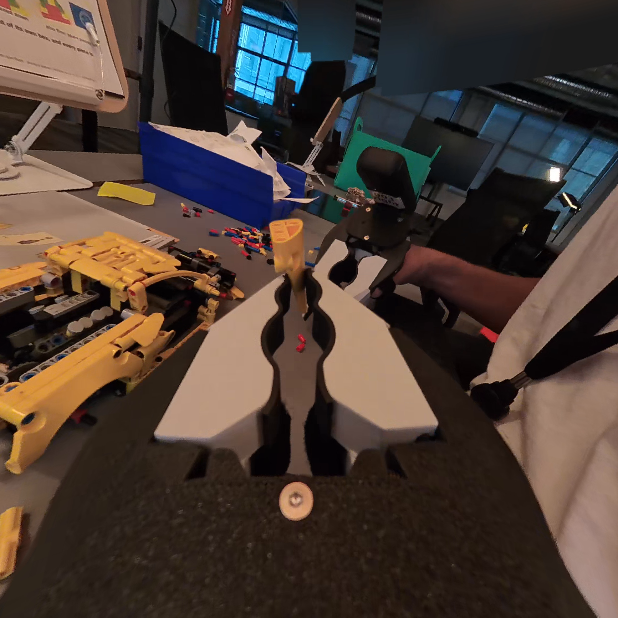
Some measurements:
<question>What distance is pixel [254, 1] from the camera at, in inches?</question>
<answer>181.3</answer>
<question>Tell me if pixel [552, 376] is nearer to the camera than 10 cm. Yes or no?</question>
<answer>No.</answer>
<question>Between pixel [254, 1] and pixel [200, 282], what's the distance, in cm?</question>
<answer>675.7</answer>
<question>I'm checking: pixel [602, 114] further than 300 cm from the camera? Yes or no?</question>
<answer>Yes.</answer>
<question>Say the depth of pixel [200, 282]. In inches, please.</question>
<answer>10.1</answer>
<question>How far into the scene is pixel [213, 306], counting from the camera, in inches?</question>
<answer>10.3</answer>
